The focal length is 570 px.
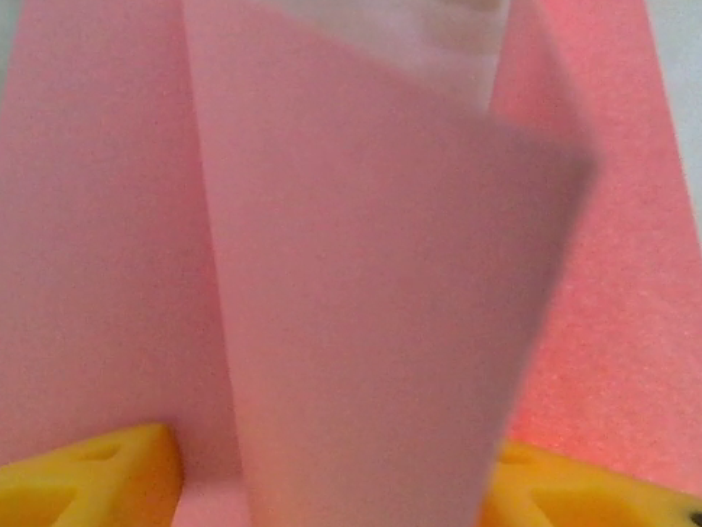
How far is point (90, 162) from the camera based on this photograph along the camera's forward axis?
0.254ft

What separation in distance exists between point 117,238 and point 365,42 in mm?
47

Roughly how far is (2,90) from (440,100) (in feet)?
0.21

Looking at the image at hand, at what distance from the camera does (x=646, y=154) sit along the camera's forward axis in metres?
0.10

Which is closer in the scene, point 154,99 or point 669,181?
point 154,99

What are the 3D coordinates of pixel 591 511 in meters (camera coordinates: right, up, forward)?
(0.030, -0.031, 0.075)

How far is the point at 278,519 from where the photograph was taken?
78 mm

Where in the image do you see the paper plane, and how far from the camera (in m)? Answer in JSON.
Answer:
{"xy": [61, 256], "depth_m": 0.079}

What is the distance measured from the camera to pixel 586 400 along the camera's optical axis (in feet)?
0.33

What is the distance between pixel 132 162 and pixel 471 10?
0.06 metres

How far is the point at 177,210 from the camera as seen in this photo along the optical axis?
0.08 metres

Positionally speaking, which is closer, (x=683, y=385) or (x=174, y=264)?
(x=174, y=264)

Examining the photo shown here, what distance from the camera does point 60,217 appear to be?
78 millimetres

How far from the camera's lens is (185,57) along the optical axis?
77mm

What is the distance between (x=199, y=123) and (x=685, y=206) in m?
0.08

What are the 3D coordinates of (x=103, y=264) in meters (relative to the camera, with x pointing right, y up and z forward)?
(-0.036, 0.000, 0.080)

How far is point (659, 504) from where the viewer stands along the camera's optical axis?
2.77 inches

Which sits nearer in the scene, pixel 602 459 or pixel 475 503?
pixel 475 503
